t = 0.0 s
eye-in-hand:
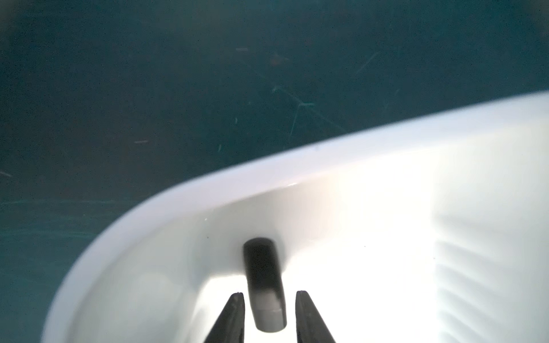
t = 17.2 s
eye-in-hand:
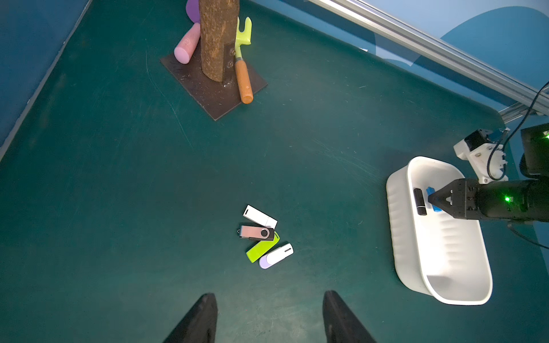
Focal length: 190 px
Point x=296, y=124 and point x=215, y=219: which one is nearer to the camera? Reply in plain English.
Of point x=296, y=124 and point x=215, y=219, the camera is closer to point x=215, y=219.

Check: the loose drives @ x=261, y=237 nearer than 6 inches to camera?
no

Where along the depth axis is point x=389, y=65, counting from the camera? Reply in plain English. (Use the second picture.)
From the look of it, point x=389, y=65 is 20.1 inches from the camera.

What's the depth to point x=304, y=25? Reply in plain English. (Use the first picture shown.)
Relative to the camera, point x=304, y=25 sits at a depth of 3.6 inches.

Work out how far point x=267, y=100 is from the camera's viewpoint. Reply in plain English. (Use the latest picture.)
Seen from the camera, point x=267, y=100 lies at a depth of 14.8 inches.

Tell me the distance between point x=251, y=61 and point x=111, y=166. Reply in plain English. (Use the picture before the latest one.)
The distance separating point x=251, y=61 and point x=111, y=166 is roughly 3.3 inches.

